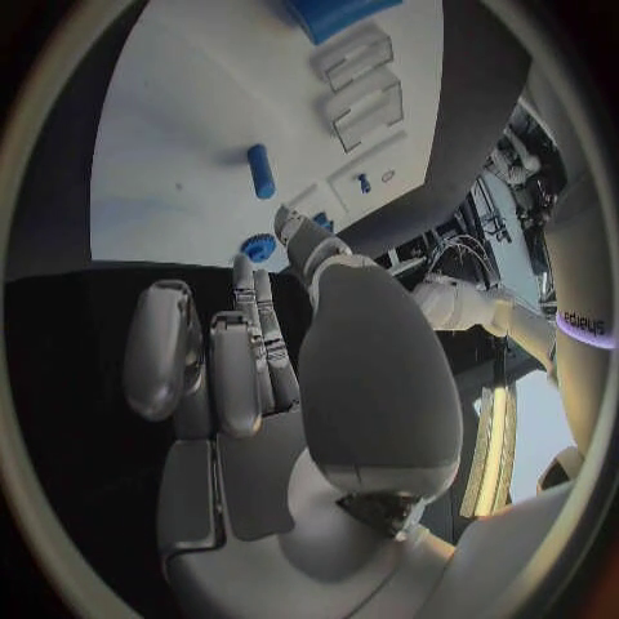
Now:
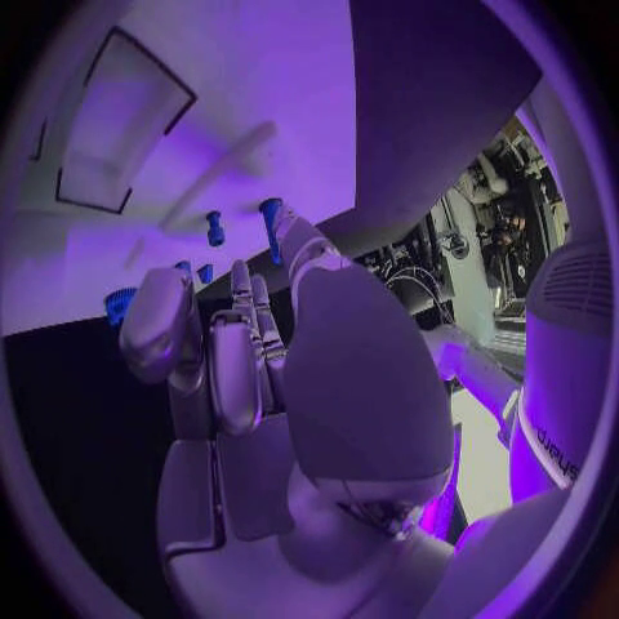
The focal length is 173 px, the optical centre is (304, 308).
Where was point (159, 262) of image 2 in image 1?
[311, 207]
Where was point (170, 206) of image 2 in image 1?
[347, 164]
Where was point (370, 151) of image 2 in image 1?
[437, 147]
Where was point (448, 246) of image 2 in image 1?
[490, 230]
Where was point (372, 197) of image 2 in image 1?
[433, 177]
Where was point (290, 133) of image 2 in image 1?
[409, 138]
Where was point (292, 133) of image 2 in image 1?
[409, 138]
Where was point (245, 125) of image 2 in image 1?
[396, 132]
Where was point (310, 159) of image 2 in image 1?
[411, 151]
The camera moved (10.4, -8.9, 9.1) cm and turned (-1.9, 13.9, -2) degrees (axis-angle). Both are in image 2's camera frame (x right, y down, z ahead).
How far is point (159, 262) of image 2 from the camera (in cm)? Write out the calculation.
In image 1: (311, 207)
Lens distortion: too large to triangulate
Depth by eye ≈ 13.4 cm
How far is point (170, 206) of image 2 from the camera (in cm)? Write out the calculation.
In image 1: (347, 164)
Lens distortion: too large to triangulate
Depth by eye ≈ 8.8 cm
